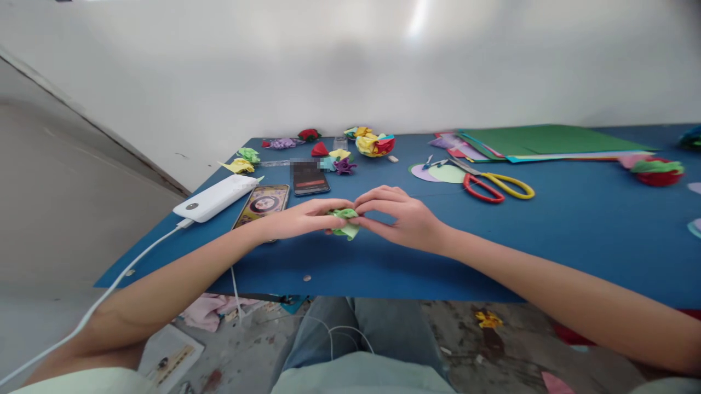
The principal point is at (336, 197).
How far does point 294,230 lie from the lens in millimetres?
182

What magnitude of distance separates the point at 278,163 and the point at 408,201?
39.8 centimetres

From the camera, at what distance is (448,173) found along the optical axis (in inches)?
15.51

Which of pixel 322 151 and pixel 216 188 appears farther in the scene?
pixel 322 151

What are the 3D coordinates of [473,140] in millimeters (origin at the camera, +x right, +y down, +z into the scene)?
(406, -224, 513)

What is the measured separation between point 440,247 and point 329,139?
56.1 cm

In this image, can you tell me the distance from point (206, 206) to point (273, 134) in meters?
0.47

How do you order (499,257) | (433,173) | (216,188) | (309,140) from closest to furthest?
1. (499,257)
2. (216,188)
3. (433,173)
4. (309,140)

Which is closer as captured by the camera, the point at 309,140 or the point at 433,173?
the point at 433,173

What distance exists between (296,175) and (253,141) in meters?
0.34

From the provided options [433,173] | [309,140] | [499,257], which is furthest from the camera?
[309,140]

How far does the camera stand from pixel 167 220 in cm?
32.0

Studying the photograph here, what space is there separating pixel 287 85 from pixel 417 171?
1.981 ft

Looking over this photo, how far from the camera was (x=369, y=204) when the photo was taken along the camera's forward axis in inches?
8.04

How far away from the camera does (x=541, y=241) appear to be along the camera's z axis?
24.5 cm

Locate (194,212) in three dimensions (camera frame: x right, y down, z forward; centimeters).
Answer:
(-24.8, 3.6, 30.2)

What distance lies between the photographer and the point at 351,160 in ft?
1.53

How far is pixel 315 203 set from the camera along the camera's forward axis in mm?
214

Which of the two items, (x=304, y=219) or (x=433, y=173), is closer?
(x=304, y=219)

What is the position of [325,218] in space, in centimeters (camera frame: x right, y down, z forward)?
(-1.2, 3.1, 18.4)

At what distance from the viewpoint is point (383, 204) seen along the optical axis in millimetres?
194

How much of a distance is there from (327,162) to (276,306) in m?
1.01

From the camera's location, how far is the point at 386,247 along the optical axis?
223mm
